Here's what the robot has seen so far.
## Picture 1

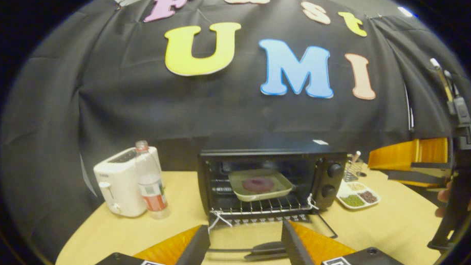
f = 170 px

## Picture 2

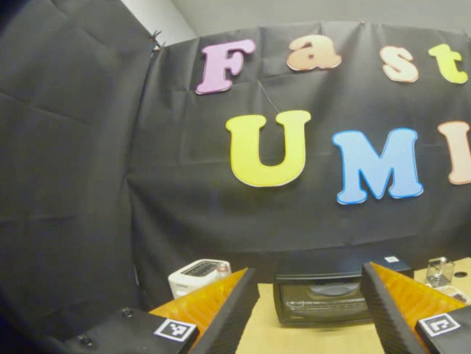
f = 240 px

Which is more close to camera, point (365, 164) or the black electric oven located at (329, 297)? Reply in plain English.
Of the black electric oven located at (329, 297) and point (365, 164), the one nearer the lens is the black electric oven located at (329, 297).
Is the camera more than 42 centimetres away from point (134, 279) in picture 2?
yes
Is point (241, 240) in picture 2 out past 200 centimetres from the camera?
no
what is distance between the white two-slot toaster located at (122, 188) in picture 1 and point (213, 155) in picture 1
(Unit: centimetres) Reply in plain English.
Going straight from the white two-slot toaster located at (122, 188) in picture 1 to point (213, 155) in picture 1 covers 26.1 centimetres.
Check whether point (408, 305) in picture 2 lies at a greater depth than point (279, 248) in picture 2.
no
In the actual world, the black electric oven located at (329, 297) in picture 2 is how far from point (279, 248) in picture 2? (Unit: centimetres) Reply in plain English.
The estimated distance from point (279, 248) in picture 2 to the black electric oven located at (329, 297) in picture 2 is 43.7 centimetres.
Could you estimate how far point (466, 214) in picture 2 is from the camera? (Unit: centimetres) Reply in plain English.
The photo places point (466, 214) in picture 2 at a depth of 62.8 centimetres.
